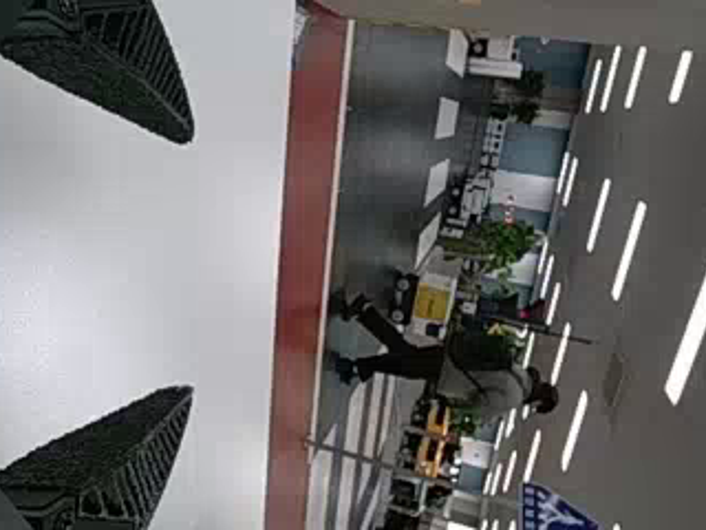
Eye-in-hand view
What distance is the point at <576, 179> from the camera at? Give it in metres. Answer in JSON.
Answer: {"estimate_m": 10.82}
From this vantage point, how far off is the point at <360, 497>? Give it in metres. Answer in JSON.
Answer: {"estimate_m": 6.09}
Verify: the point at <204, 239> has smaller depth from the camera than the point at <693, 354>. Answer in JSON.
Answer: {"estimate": true}
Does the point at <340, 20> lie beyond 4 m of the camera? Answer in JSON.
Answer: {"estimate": false}
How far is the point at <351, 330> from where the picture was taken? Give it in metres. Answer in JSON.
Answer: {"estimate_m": 4.17}
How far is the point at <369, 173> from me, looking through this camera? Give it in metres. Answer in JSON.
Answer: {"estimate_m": 3.77}
